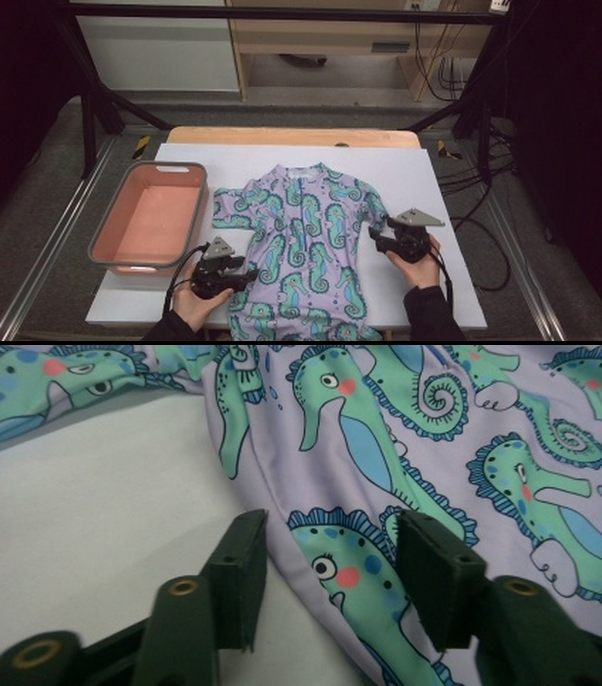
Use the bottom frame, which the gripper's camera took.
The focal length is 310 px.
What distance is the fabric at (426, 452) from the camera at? Relative to the camera, the fabric at (426, 452) sits at a depth of 140 millimeters.
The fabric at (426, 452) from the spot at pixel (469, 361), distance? The actual distance between the fabric at (426, 452) and the spot at pixel (469, 361) is close to 87 millimeters.
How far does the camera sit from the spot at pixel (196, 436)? The estimated depth of the spot at pixel (196, 436) from the camera is 133 millimeters.
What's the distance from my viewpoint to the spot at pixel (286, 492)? The photo places the spot at pixel (286, 492) at a depth of 104 millimeters.
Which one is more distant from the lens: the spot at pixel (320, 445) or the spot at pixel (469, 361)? Comparing the spot at pixel (320, 445) with the spot at pixel (469, 361), the object at greater depth is the spot at pixel (469, 361).
